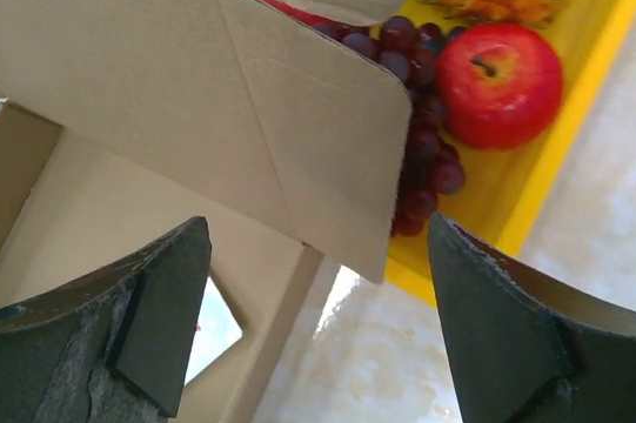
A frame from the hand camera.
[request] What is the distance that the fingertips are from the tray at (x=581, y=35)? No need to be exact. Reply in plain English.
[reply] 24 cm in a straight line.
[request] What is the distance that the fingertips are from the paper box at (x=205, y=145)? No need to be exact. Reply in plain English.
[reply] 10 cm in a straight line.
